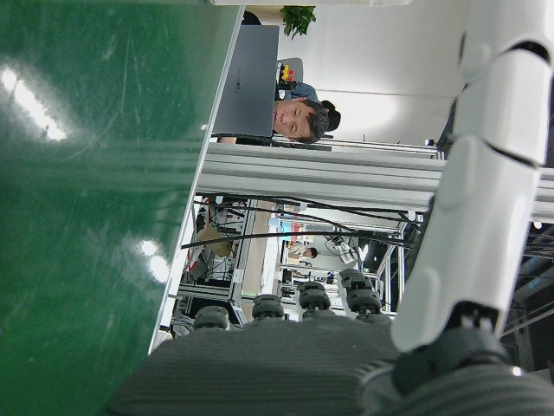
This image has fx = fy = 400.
The surface at (257, 152) vs the surface at (455, 291): is the first one nearer the camera? Answer in JSON.
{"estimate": false}
How far is the surface at (260, 194) from me, looking through this camera (millimeters)? Answer in JSON.
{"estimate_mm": 490}
Camera-to-surface at (273, 376) range (millimeters)? Answer in JSON.
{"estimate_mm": 81}
